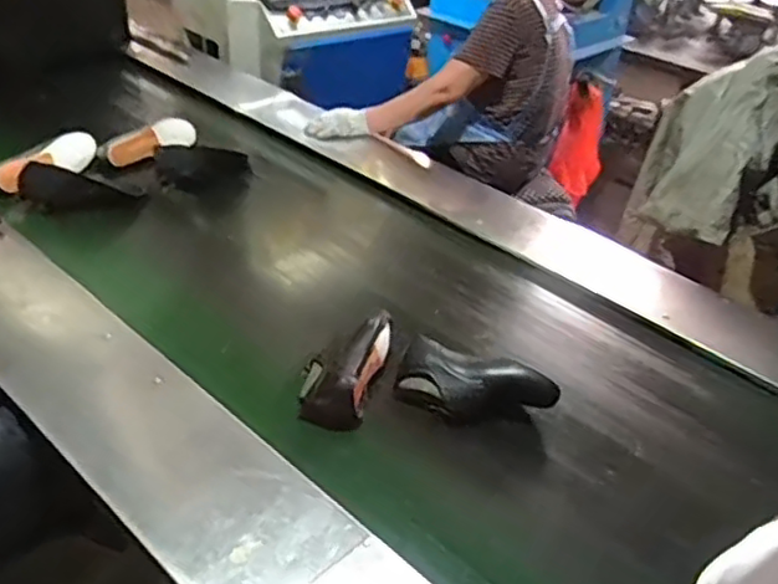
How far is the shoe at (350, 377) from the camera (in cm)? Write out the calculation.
Edges: (382, 309), (330, 430)
True span parallel to the image plane ≈ 21.9 cm
Apparent span = √((382 - 330)² + (430 - 309)²) = 132 px
Focal length ≈ 730 px
Depth = focal length · true span / apparent span = 730 · 21.9 / 132 = 121.1 cm
